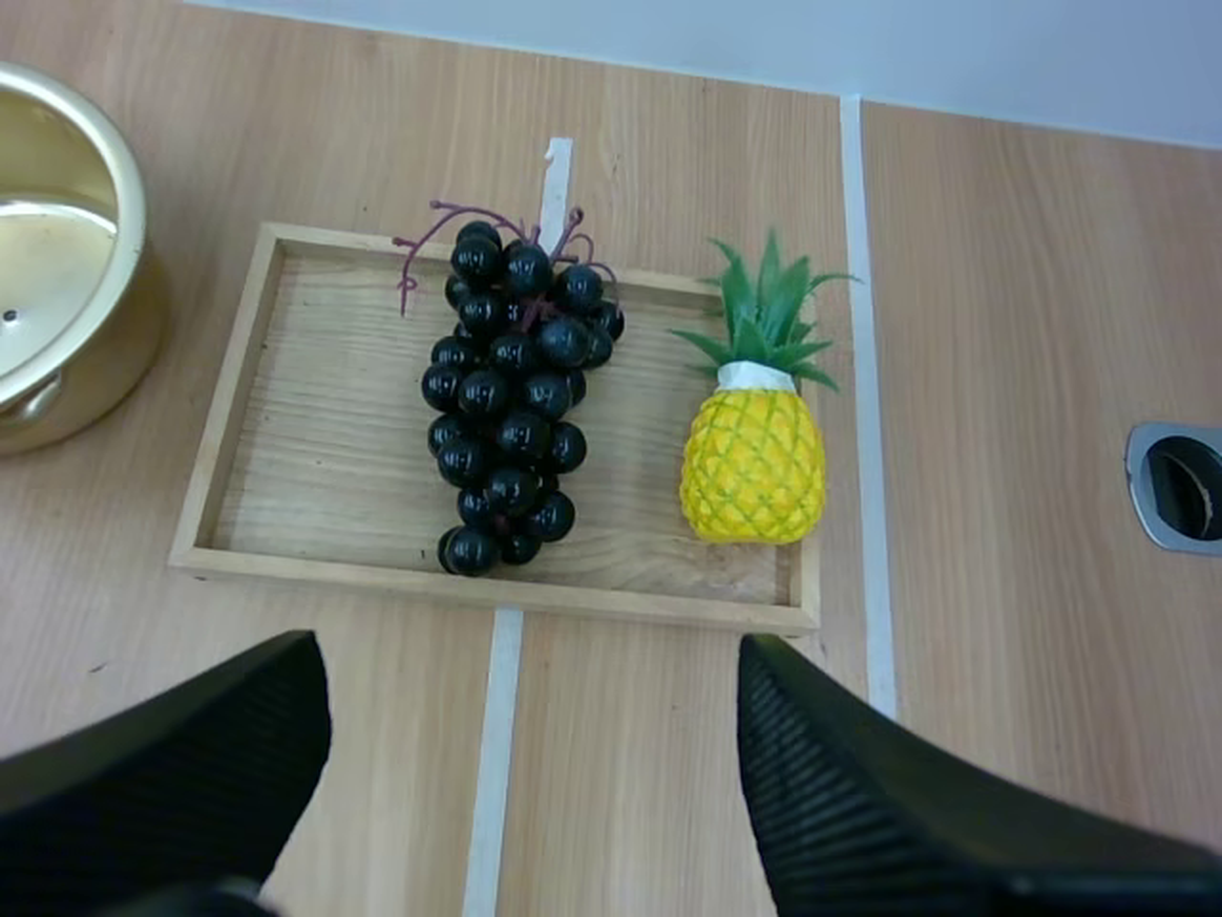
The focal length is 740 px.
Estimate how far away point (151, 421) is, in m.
0.325
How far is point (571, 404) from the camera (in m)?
0.321
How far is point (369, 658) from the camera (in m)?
0.304
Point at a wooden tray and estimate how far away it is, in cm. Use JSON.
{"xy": [316, 482], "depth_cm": 31.6}
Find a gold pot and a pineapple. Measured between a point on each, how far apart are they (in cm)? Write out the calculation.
Gold pot: pixel (83, 314), depth ≈ 26.0 cm
Pineapple: pixel (753, 486), depth ≈ 27.9 cm
Gap across the image ≈ 24.9 cm
Depth gap = 27.9 - 26.0 = 1.9 cm
Distance = √(gap across the image² + depth gap²) = √(24.9² + 1.9²) = 25.0 cm
